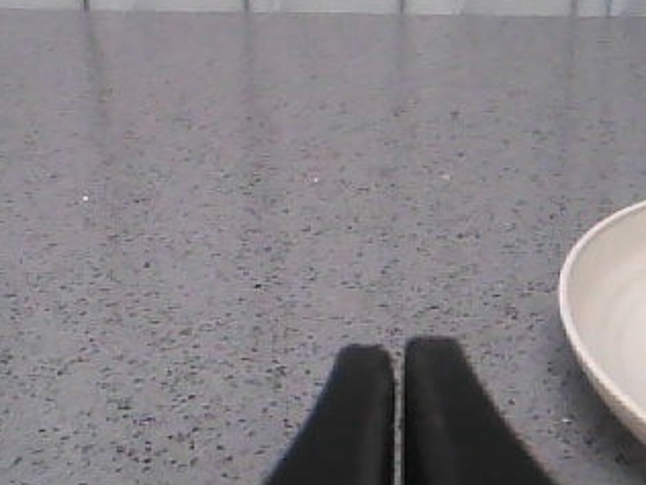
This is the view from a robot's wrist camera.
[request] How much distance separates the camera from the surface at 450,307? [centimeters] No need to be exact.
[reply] 37 cm
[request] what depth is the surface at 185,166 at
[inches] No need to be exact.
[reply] 20 in
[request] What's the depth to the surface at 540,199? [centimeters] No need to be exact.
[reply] 45 cm
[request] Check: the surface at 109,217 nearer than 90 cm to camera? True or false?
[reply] true
